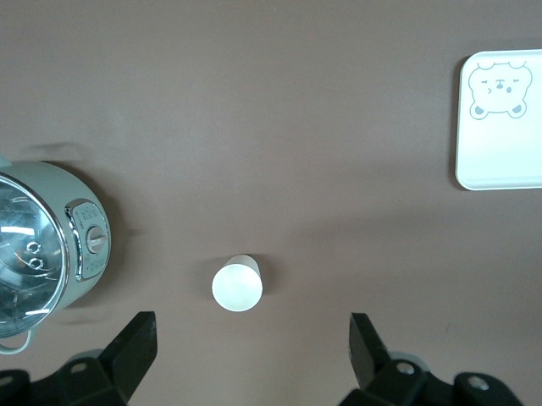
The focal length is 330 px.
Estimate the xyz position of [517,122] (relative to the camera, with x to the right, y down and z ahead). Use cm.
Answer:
(40.3, -14.0, 53.9)

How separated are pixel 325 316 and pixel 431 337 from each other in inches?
7.92

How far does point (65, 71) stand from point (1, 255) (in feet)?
1.01

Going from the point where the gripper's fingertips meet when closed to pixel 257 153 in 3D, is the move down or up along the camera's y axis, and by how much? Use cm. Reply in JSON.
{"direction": "up", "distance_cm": 15.2}

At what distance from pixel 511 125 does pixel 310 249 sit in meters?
0.39

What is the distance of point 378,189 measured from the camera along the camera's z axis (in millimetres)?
560

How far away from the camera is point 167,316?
599mm

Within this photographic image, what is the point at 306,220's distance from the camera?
56.9 centimetres

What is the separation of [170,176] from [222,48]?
0.23 metres

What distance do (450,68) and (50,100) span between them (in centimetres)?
65.7

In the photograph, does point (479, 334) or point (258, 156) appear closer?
point (258, 156)

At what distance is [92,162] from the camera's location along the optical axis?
0.56 m

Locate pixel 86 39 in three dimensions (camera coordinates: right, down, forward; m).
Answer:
(-0.300, -0.269, 0.523)

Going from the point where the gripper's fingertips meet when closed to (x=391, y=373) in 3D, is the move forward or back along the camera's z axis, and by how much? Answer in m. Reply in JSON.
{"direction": "back", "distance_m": 0.062}

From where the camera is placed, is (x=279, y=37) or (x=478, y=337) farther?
(x=478, y=337)

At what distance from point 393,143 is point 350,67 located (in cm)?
14.3

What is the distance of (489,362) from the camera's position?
60.9cm

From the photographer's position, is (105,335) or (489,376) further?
(105,335)

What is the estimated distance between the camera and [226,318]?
59.8 cm

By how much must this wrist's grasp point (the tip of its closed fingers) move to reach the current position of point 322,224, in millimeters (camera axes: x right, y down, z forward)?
(94, -31, 406)

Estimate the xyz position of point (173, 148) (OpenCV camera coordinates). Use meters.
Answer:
(-0.169, -0.098, 0.551)

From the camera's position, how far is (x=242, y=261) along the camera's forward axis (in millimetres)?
521

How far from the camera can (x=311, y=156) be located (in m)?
0.55

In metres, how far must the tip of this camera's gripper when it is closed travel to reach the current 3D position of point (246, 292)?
0.34

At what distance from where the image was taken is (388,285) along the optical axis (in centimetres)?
58.7

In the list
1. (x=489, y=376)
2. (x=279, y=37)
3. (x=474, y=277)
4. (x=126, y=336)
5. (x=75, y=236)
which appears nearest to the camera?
(x=489, y=376)

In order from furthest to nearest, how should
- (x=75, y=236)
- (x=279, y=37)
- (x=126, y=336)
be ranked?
(x=279, y=37) → (x=75, y=236) → (x=126, y=336)
